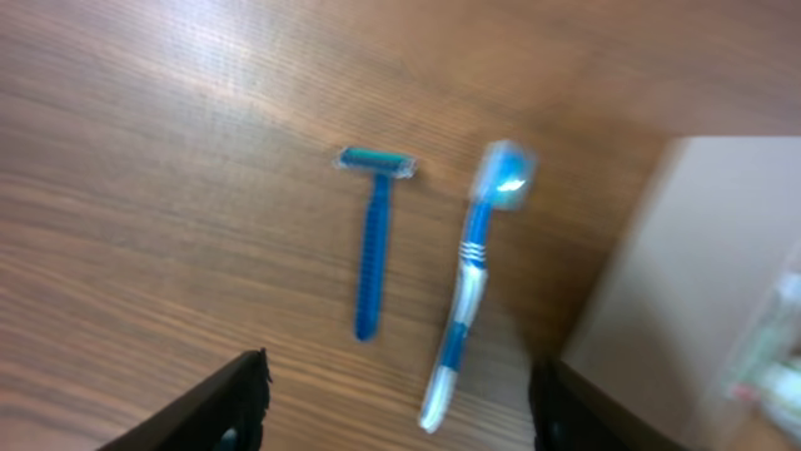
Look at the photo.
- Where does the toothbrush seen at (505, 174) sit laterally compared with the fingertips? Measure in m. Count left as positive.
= -0.060
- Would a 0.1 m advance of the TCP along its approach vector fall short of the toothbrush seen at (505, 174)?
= yes
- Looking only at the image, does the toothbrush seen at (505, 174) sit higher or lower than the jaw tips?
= higher
